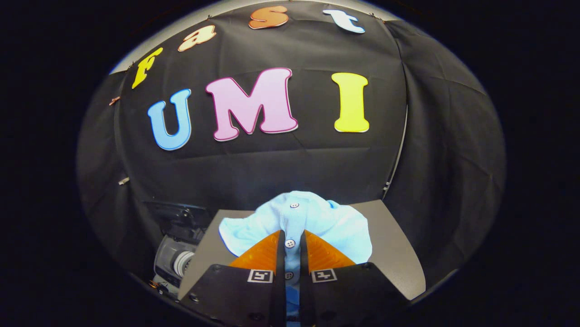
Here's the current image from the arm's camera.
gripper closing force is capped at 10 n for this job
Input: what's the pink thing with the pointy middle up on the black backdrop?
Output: a letter m
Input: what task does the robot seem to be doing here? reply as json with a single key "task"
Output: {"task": "handling a piece of clothing on a table, maybe folding it"}
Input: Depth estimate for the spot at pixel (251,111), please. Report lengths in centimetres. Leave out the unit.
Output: 53.3
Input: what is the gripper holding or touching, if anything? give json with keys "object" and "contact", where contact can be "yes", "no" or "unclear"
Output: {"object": "light blue buttoned garment", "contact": "unclear"}
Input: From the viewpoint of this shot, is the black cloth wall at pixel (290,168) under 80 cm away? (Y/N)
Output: Y
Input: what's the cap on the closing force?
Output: 10 n
